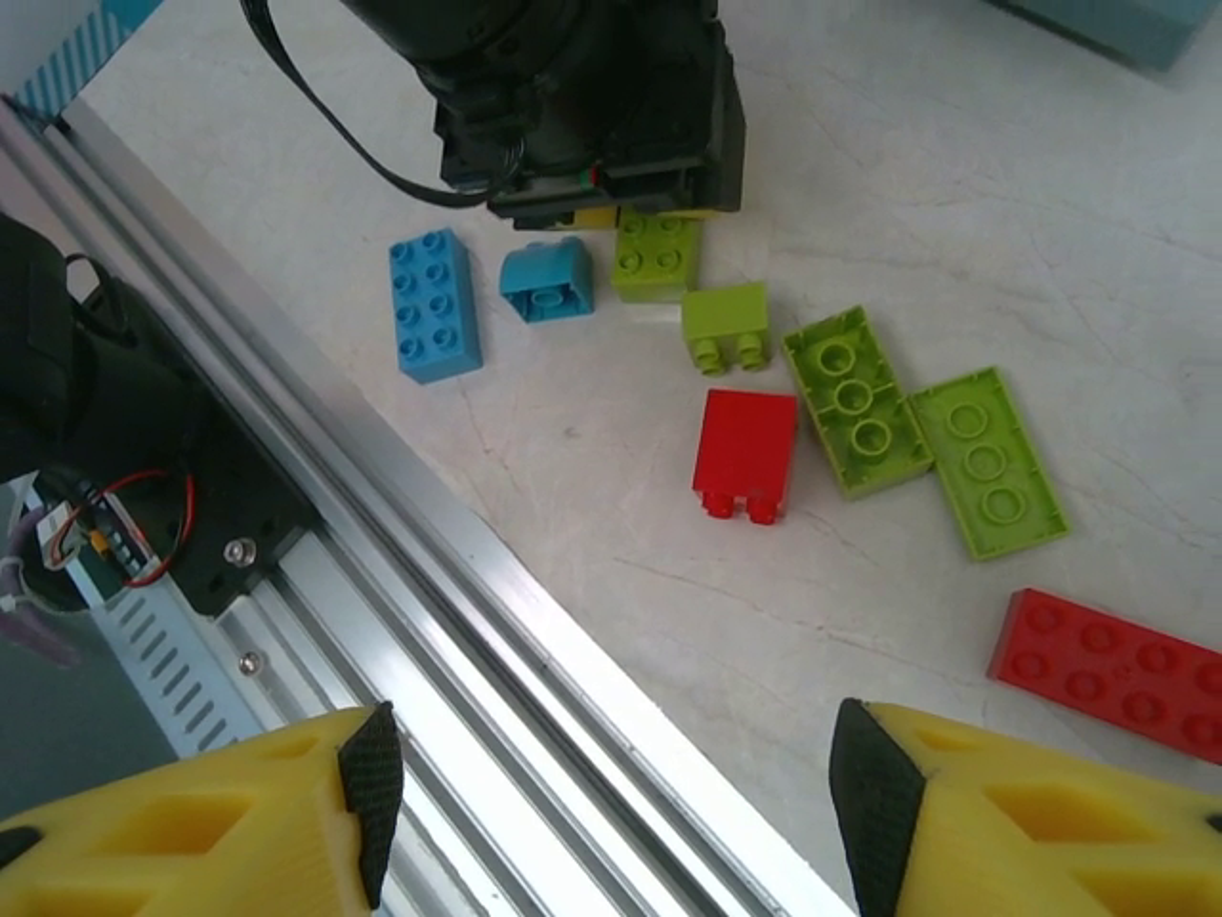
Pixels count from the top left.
If you tore the picture into two strips with a vertical tear separating the red brick @ <745, 451> from the flat blue brick @ <434, 302>, which strip would the flat blue brick @ <434, 302> be on, the right or left strip?
Left.
If a waterline drawn on the image rose steadily from its bottom edge, which of the flat blue brick @ <434, 302> or the red brick @ <745, 451> would it reach first?
The red brick.
Of the flat blue brick @ <434, 302> and the red brick @ <745, 451>, how many sit further left in the photo than the red brick @ <745, 451>: one or none?
One.
After mirroring the image top-to-bottom, which would appear higher, the red brick @ <745, 451> or the flat blue brick @ <434, 302>?
The red brick.
